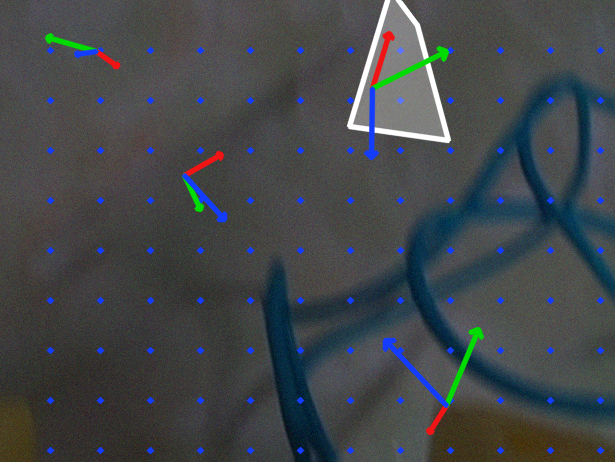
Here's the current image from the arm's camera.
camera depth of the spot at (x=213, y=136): 14cm
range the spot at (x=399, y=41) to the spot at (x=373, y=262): 5cm
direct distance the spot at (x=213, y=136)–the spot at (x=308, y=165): 2cm
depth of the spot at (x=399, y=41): 17cm
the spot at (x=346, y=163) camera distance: 15cm
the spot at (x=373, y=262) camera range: 15cm
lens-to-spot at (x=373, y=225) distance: 15cm
